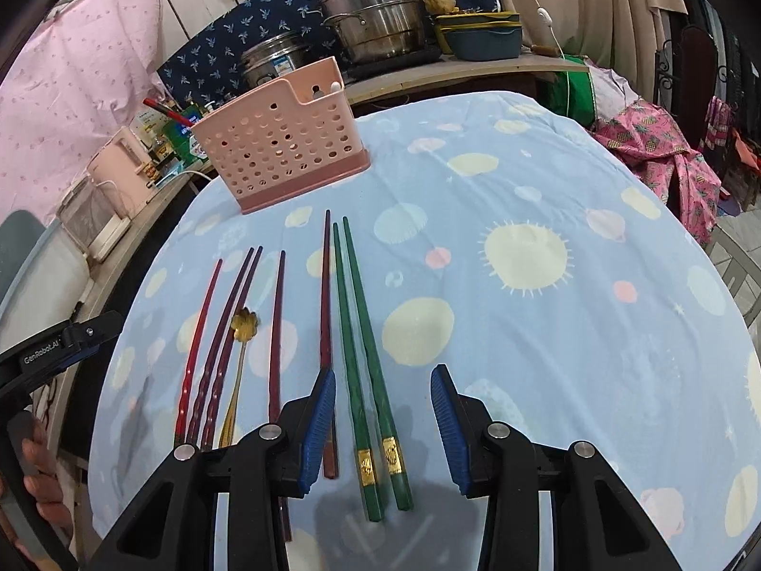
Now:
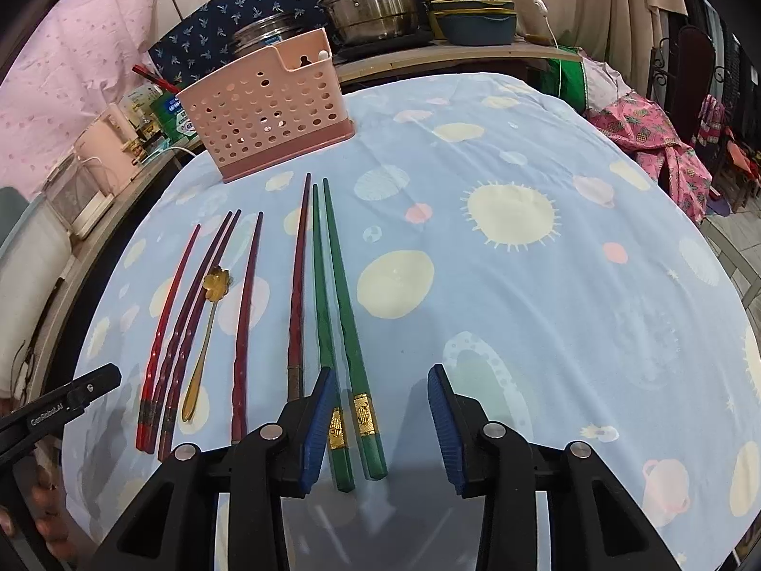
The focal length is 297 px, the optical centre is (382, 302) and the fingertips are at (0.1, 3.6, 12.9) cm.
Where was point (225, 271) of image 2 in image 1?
[252, 313]
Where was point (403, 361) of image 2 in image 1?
[426, 406]
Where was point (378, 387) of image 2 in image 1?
[404, 430]
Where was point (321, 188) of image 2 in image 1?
[342, 227]
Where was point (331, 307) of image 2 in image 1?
[358, 355]
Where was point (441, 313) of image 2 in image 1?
[461, 361]
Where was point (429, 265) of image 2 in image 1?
[449, 313]
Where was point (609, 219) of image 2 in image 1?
[620, 255]
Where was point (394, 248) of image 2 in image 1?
[415, 295]
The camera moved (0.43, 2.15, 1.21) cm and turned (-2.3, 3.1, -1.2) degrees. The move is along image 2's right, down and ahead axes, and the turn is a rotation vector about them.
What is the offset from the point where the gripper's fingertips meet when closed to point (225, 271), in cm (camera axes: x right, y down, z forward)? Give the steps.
Same point in image 1: (252, 313)
Lens distortion: too large to triangulate
Depth by eye ≈ 20.4 cm
Right of the camera ≈ -12.1 cm
Down from the camera ≈ -2.3 cm
Offset = (right, down, depth) - fingertips = (-12.1, -2.3, 20.4) - (0.1, 3.6, 12.9) = (-12.2, -5.9, 7.5) cm
Between the fingers? no
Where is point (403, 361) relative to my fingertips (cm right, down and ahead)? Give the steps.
Same point in image 1: (426, 406)
Lens distortion: too large to triangulate
Depth by eye ≈ 14.1 cm
Right of the camera = (x - centre x) · depth / focal length = (403 - 382) · 14.1 / 297 = 1.0 cm
Down from the camera = (y - centre y) · depth / focal length = (361 - 302) · 14.1 / 297 = 2.8 cm
Offset = (right, down, depth) - fingertips = (1.0, 2.8, 14.1) - (0.1, 3.6, 12.9) = (0.9, -0.8, 1.2) cm
Between the fingers? maybe
